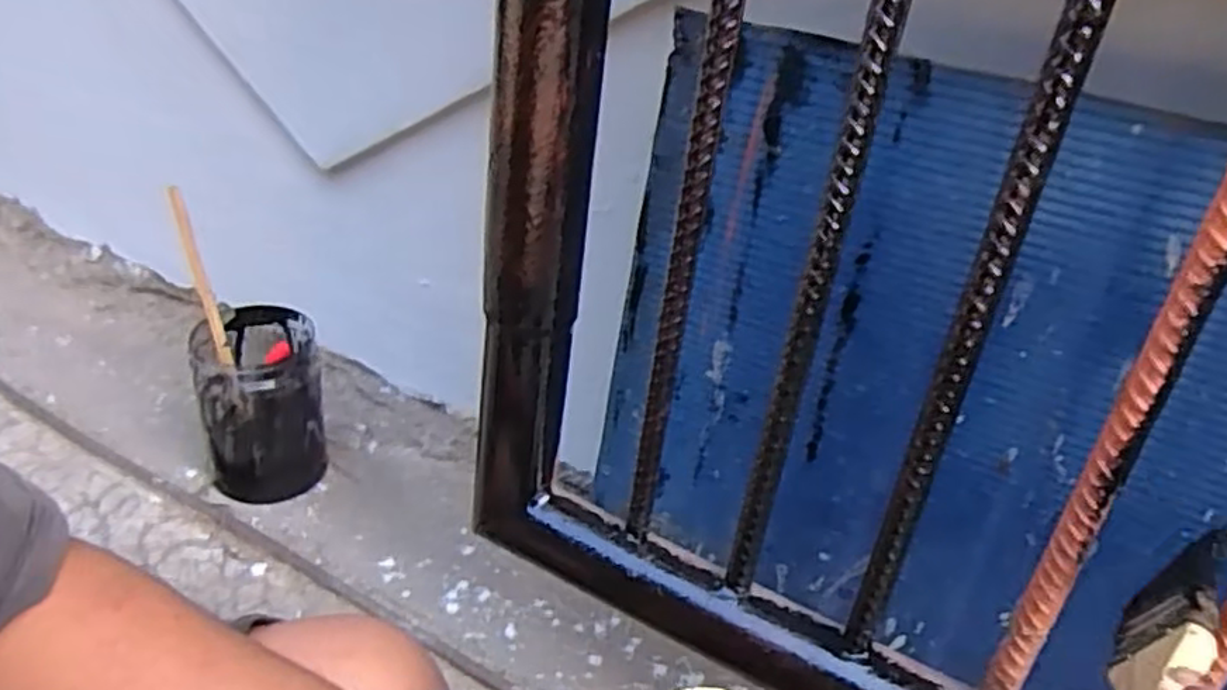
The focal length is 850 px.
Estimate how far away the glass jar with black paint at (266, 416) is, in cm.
66.7
